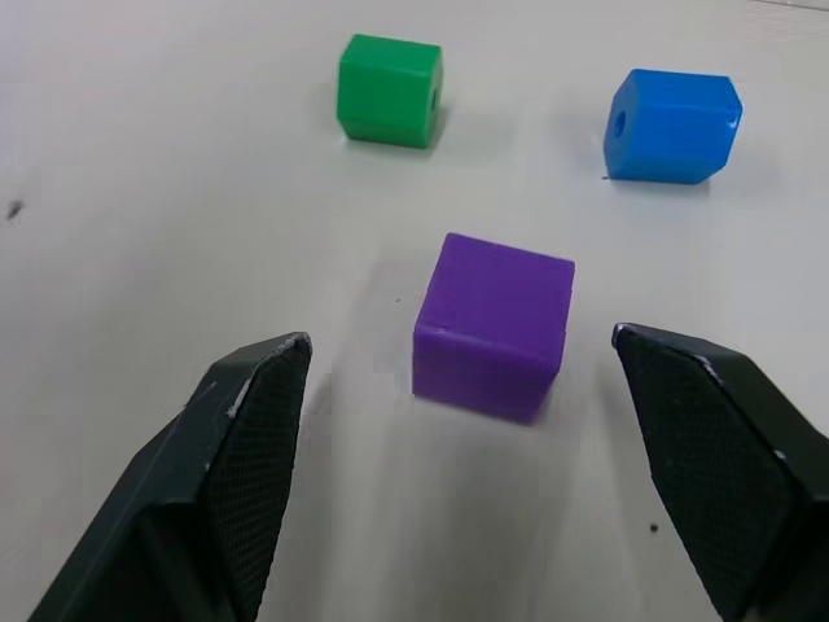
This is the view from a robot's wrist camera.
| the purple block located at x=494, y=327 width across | 2.8 cm |
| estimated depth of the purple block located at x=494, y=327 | 9.8 cm |
